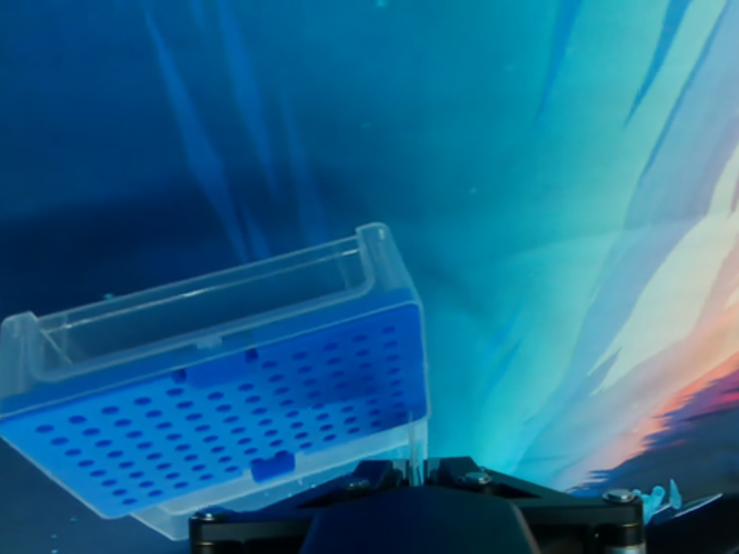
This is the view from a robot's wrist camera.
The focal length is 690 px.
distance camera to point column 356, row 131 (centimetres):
19.8
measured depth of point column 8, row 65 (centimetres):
16.1
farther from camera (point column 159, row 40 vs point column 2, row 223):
point column 2, row 223
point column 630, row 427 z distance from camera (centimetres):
44.0
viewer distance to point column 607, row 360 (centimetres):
35.5
